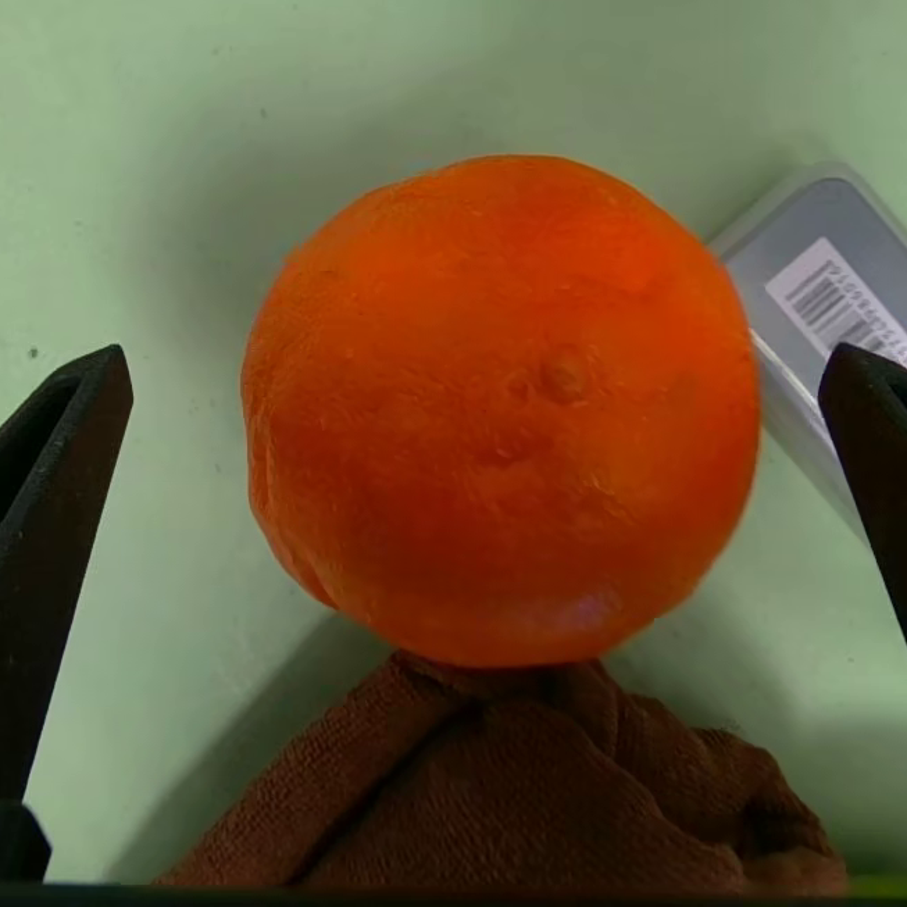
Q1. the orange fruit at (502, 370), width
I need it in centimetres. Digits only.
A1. 6.5

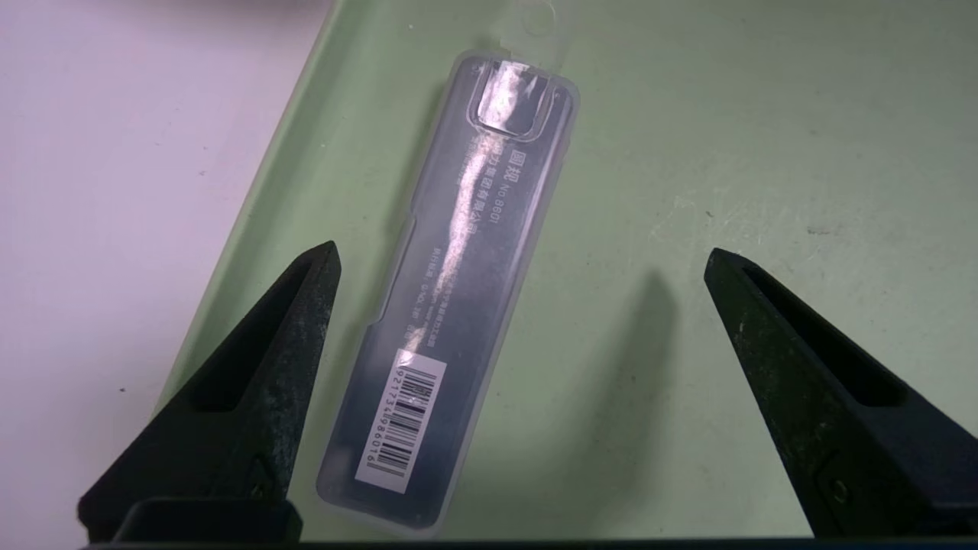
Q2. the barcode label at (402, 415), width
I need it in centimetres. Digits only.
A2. 1.3

